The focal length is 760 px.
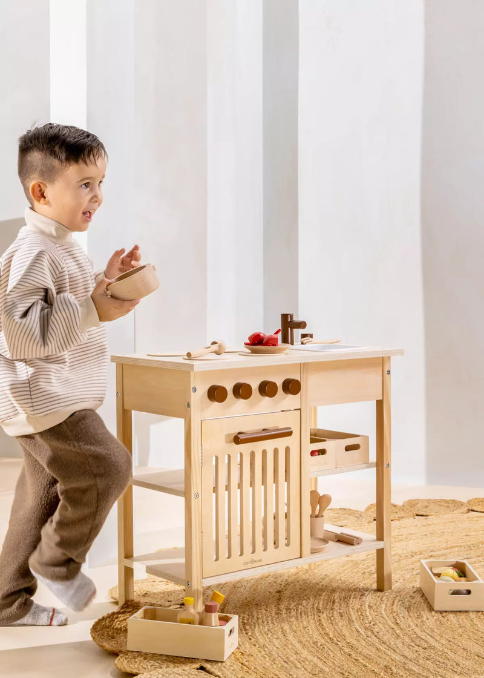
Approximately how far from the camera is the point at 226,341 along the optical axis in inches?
134

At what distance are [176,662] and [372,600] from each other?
2.19ft

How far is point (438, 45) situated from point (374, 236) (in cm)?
90

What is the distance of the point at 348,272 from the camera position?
354 centimetres

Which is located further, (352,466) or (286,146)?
(286,146)

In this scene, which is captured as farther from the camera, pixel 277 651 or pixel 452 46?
pixel 452 46

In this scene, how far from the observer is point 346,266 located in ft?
11.6

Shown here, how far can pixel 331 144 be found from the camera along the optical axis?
3504mm

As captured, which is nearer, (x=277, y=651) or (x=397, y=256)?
(x=277, y=651)

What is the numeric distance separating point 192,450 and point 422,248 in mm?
2047

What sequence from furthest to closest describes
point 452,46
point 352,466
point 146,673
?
point 452,46 → point 352,466 → point 146,673

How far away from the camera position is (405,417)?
139 inches

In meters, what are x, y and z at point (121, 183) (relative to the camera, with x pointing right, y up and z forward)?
(-0.39, 0.51, 2.49)

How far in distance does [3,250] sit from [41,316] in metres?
0.96

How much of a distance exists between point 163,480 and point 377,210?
1.96 metres

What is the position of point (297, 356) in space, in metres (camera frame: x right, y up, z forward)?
(0.14, -0.05, 1.95)

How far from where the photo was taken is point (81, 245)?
2307mm

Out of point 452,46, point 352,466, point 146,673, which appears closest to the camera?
point 146,673

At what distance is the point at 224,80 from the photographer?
3.28 m

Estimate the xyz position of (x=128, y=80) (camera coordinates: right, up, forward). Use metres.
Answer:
(-0.38, 0.86, 2.52)

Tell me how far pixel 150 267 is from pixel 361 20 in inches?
92.9

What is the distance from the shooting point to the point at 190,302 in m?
3.13

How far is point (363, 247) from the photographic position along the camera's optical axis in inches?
139
